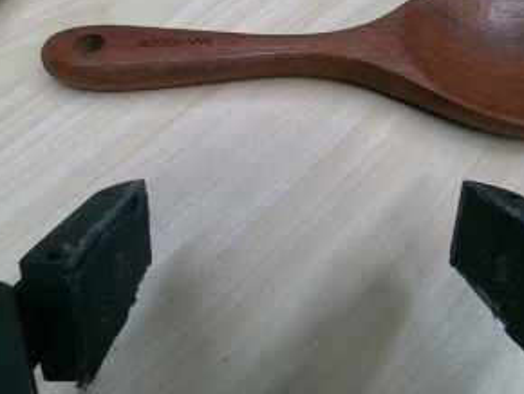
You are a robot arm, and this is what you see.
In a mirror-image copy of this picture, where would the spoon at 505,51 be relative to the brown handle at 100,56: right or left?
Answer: left
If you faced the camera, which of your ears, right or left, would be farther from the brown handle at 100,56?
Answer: left
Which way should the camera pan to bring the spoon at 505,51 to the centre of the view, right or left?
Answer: right
